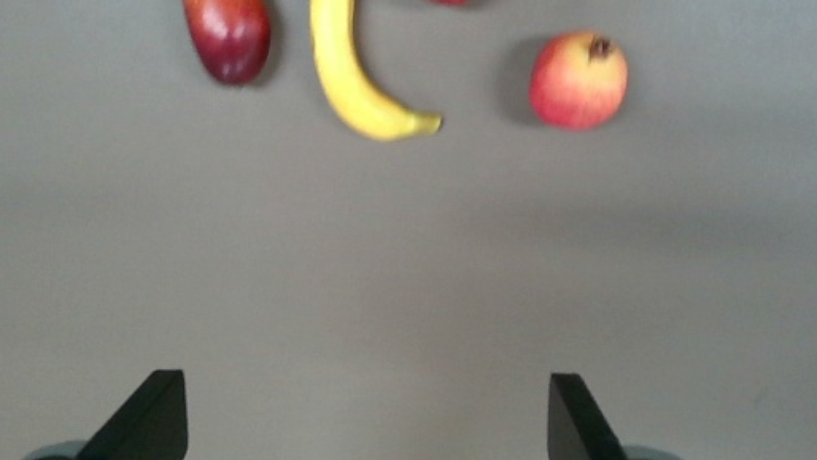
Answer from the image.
> If a strip of tape covers one side edge of the picture far enough to hide the apple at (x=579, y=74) but not the banana, which edge is it on: left or right?
Right.
> Counting items across the picture from one side, which side, left or right, should you count from for the apple to be counted before the banana?
Right.
